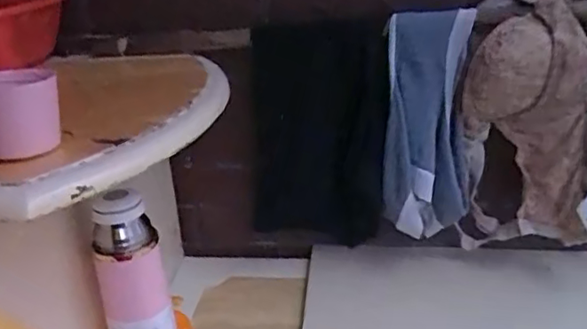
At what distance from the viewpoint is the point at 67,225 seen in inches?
20.05

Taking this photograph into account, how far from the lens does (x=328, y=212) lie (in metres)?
0.82

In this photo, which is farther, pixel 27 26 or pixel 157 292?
pixel 27 26

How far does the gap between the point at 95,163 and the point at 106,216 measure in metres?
0.13

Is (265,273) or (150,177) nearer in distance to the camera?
(150,177)

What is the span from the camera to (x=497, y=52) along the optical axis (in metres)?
0.65

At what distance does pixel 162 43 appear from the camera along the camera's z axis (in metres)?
0.80

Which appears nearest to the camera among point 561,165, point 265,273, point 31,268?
point 31,268

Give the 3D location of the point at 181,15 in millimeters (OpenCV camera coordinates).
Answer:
(-147, -196, 755)

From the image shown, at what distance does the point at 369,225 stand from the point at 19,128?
51.9cm

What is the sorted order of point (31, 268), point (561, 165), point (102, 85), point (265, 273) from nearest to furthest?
1. point (31, 268)
2. point (102, 85)
3. point (561, 165)
4. point (265, 273)

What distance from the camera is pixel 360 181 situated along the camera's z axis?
2.534 ft

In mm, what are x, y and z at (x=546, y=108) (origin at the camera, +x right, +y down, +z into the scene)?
(295, -66, 703)

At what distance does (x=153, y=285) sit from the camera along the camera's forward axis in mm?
551

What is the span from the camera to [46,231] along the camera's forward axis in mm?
509

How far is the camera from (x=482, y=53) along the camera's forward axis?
2.210ft

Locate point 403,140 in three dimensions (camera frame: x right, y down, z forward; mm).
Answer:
(126, -28, 680)

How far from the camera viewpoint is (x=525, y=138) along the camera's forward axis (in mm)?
731

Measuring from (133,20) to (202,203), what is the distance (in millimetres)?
283

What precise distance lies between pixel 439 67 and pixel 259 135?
0.24 metres

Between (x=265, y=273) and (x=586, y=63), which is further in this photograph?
(x=265, y=273)

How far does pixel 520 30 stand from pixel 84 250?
52.4 centimetres

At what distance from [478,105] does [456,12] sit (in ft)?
0.37
